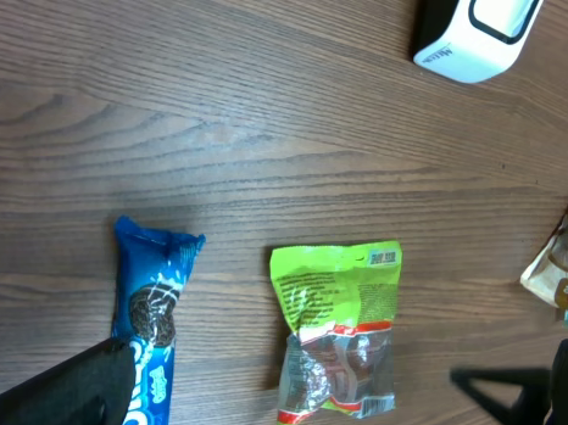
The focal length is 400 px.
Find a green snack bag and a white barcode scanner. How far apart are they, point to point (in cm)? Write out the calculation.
Green snack bag: at (333, 280), depth: about 37.3 cm
White barcode scanner: at (472, 31), depth: about 34.0 cm
Gap in the image plane: about 25.1 cm
Depth gap = 37.3 - 34.0 = 3.3 cm
Straight-line distance = sqrt(gap in the image plane^2 + depth gap^2) = sqrt(25.1^2 + 3.3^2) = 25.3 cm
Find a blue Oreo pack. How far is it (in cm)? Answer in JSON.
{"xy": [157, 251], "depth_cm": 27.2}
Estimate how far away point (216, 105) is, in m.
0.308
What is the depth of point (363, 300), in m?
0.393
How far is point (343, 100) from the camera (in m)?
0.359
